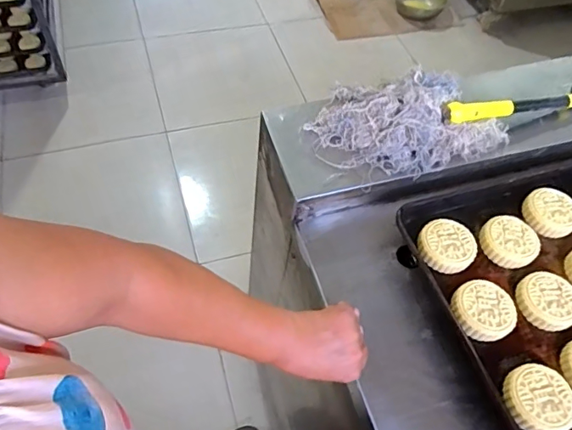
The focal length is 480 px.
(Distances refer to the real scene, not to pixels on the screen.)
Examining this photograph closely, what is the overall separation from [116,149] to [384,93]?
1.371m

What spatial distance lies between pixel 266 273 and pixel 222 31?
1651 mm

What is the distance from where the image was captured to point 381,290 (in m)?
0.648

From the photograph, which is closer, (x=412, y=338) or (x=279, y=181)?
(x=412, y=338)

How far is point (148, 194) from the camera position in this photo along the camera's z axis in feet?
6.050

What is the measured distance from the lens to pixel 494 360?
598 mm

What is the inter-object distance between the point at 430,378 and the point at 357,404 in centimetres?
76.8

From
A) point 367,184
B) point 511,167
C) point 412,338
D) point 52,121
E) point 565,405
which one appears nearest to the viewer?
point 565,405

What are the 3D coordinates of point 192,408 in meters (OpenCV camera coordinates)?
(-0.251, 0.513, 1.309)

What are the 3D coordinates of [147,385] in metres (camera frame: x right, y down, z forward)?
(-0.373, 0.455, 1.309)

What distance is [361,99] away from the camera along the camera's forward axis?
2.373 ft

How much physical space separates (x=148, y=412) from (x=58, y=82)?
4.376ft

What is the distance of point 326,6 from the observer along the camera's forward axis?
98.56 inches

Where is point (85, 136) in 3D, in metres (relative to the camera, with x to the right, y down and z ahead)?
(-0.775, -0.304, 1.828)

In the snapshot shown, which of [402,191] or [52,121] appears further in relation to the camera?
[52,121]

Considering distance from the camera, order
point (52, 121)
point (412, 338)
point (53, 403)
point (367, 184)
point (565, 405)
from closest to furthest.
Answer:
point (53, 403) → point (565, 405) → point (412, 338) → point (367, 184) → point (52, 121)

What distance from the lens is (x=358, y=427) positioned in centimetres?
128.7

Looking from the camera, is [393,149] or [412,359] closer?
[412,359]

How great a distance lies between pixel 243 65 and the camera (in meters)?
2.105

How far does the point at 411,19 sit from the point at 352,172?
205.3 cm

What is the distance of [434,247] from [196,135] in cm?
141.5

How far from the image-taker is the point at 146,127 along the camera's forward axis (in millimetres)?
1876

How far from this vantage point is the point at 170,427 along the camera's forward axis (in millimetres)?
1271
